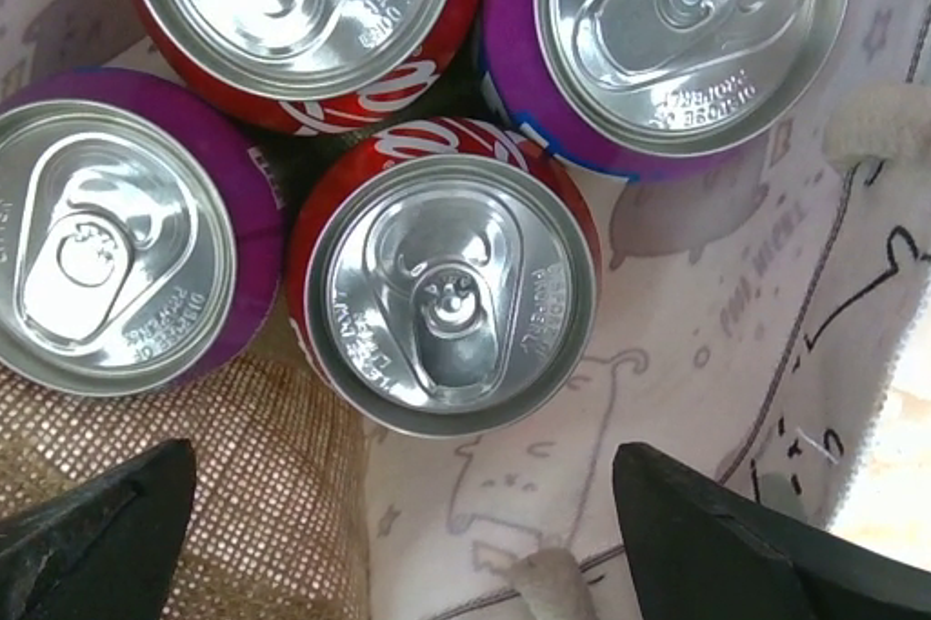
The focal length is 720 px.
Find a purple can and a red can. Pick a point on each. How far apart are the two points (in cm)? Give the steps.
Purple can: pixel (108, 215), depth ≈ 12.6 cm
Red can: pixel (310, 19), depth ≈ 11.6 cm
Gap in the image plane ≈ 4.8 cm
Depth gap = 12.6 - 11.6 = 1.0 cm
Straight-line distance = √(gap in the image plane² + depth gap²) = √(4.8² + 1.0²) = 4.9 cm
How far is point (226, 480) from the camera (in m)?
0.15
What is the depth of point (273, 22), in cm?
11.6
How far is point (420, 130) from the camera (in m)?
0.13
